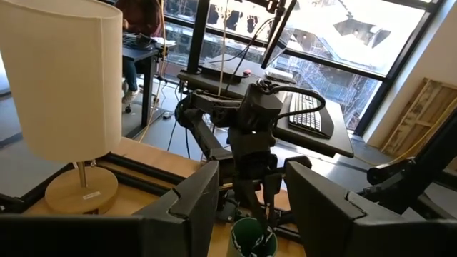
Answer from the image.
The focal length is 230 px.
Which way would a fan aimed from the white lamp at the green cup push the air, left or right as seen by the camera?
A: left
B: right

B

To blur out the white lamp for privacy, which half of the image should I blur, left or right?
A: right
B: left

B

